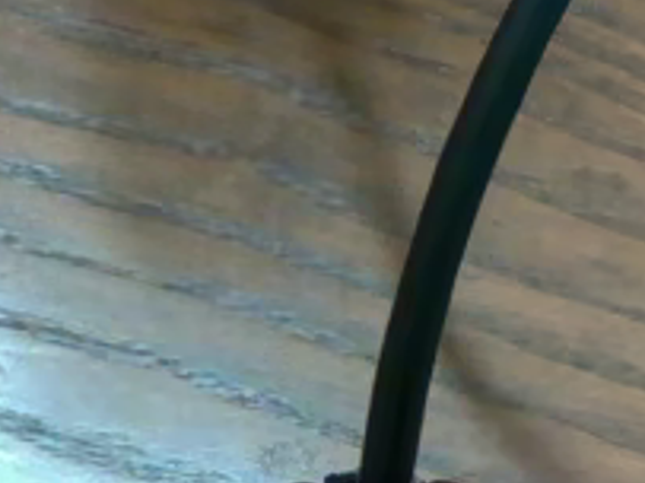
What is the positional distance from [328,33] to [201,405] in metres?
0.058

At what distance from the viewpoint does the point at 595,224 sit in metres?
0.157

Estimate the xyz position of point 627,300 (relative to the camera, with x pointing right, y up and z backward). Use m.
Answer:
(0.048, -0.009, -0.161)

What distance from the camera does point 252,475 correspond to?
160 mm

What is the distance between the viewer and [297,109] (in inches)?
5.78

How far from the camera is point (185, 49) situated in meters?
0.143

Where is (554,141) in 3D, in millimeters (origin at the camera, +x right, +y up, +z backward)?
(35, 15, -153)

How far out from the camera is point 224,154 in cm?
14.7

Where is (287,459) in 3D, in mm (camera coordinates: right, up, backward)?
(-5, -33, -160)

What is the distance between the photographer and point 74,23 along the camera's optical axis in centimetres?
14.0

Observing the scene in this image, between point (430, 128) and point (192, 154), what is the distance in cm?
3.4

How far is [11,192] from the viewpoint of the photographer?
0.145m

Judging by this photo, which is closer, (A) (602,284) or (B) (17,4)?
(B) (17,4)

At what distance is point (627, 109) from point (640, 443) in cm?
5.5

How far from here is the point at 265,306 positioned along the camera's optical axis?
0.503 feet

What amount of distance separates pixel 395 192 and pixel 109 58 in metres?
0.045

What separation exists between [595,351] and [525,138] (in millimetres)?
37

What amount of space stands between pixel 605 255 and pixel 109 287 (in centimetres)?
7.5

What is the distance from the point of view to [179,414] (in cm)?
15.6
